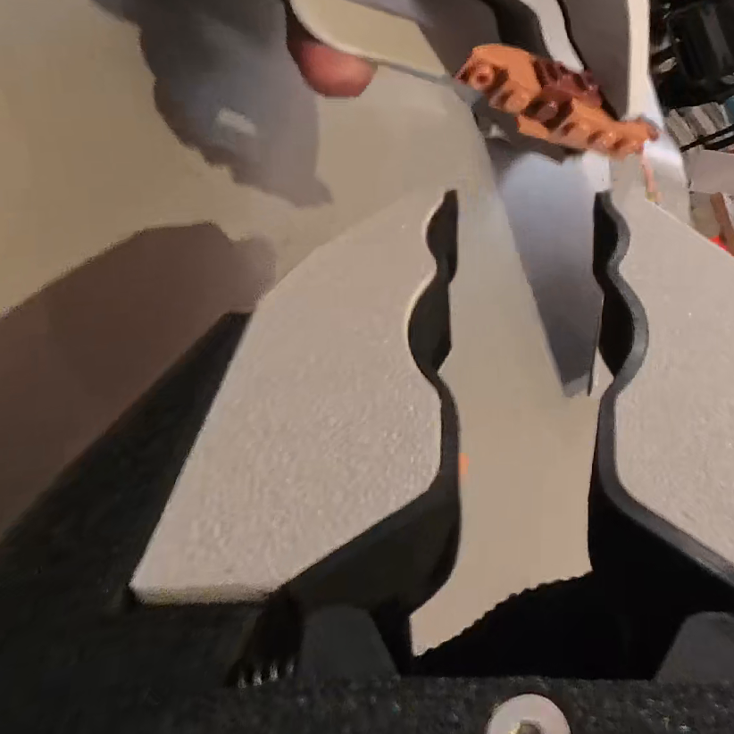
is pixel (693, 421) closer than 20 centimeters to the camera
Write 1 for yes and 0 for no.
1
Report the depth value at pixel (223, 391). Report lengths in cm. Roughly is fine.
I'd estimate 9 centimeters.
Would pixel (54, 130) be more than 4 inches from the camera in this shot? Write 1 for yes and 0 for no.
1
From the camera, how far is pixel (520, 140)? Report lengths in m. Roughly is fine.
It's about 0.16 meters away.
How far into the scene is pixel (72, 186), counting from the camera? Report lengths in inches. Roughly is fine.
Pixel (72, 186) sits about 6 inches away.
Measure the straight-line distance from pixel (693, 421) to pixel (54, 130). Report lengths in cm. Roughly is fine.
Close to 14 centimeters.
